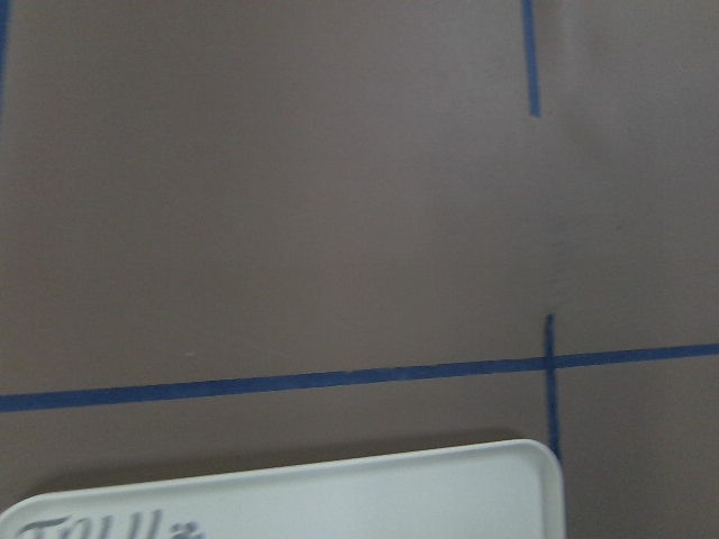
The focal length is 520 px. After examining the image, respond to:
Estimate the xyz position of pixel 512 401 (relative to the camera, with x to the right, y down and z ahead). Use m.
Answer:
(0.118, 0.100, 0.405)

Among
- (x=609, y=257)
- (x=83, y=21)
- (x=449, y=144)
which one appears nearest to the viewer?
(x=83, y=21)

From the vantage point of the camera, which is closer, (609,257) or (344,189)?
(344,189)

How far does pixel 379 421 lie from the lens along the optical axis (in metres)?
0.374

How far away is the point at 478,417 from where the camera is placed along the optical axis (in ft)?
1.297

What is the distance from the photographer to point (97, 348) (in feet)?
1.086

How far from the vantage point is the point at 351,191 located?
391mm

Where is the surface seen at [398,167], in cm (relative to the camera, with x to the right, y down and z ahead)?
(2.9, -8.1, 40.4)

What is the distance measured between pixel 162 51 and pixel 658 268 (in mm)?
440

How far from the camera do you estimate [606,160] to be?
0.459 metres

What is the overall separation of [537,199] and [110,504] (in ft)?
1.249

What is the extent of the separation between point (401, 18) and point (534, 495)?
1.274 ft

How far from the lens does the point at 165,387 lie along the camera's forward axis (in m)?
0.339

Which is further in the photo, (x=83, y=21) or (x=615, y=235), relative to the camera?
(x=615, y=235)

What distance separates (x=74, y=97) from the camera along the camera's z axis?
0.347 metres

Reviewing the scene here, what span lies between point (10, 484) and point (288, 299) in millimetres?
199

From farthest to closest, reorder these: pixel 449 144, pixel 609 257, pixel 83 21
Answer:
pixel 609 257
pixel 449 144
pixel 83 21

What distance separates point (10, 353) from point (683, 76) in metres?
0.600

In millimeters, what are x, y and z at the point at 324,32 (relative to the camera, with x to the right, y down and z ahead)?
(-28, -185, 402)

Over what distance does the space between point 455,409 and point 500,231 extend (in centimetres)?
14.5

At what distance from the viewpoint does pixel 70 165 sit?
0.341m

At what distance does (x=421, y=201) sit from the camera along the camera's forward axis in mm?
406
